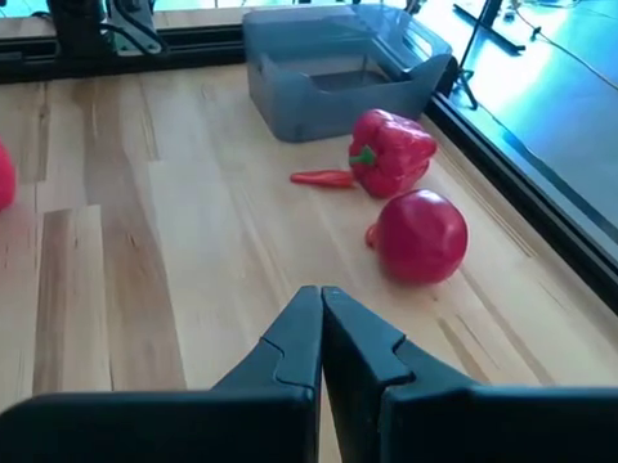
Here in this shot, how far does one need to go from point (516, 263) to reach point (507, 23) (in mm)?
3483

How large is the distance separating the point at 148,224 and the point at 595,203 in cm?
202.1

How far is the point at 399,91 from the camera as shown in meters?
0.441

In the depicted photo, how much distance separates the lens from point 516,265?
35.3cm

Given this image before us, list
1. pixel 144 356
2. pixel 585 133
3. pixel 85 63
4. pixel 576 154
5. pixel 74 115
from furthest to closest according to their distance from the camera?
pixel 585 133
pixel 576 154
pixel 85 63
pixel 74 115
pixel 144 356

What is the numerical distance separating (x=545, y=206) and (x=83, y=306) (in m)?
0.388

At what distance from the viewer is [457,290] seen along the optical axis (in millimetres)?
329

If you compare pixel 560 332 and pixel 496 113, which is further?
pixel 496 113

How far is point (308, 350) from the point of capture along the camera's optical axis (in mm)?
70

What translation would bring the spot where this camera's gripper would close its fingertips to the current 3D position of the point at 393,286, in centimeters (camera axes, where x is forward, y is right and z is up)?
(21.4, 5.9, -2.3)

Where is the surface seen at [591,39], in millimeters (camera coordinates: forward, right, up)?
(3120, 2036, 1392)

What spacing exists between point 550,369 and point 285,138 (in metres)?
0.300

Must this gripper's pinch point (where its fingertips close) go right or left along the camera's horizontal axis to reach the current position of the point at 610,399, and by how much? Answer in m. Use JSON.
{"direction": "right", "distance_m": 0.021}

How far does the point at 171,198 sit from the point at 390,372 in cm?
32.7

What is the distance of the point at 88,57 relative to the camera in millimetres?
468

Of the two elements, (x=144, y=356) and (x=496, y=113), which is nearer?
(x=144, y=356)

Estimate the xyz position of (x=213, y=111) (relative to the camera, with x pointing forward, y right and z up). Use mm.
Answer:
(456, -106, 133)

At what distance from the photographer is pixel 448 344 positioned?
296 millimetres

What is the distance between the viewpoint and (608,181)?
6.429 feet

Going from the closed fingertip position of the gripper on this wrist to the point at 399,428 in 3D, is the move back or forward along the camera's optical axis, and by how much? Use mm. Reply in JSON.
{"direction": "back", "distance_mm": 55}

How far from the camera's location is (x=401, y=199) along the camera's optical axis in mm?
311

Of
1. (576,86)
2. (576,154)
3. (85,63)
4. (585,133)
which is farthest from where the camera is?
(576,86)

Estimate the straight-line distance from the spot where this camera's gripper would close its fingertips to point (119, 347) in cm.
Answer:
20.7

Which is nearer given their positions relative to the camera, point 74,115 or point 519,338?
point 519,338

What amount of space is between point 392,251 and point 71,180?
0.923ft

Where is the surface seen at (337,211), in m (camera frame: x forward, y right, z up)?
(0.372, 0.025, 0.018)

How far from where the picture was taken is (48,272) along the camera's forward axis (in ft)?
0.963
